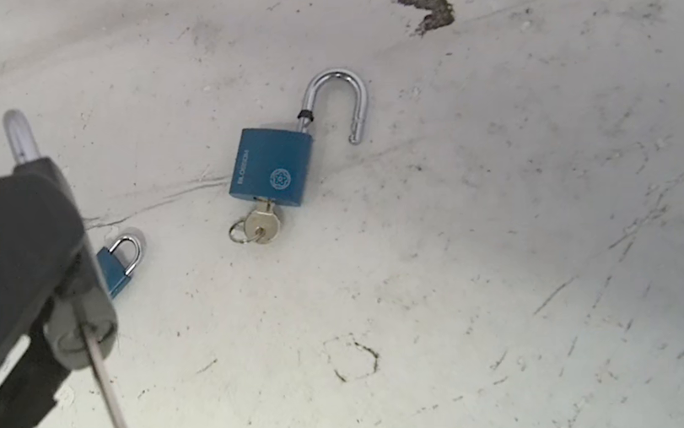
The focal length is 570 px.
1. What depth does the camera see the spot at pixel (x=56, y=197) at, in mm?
87 mm.
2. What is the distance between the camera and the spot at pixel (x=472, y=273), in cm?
28.3 cm.
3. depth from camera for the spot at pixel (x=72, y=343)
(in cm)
9.8 cm.
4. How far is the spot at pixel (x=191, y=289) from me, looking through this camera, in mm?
301 mm.
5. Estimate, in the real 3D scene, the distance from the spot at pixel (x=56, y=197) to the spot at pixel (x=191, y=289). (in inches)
8.7 in.
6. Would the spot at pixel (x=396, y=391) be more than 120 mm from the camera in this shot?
Yes.
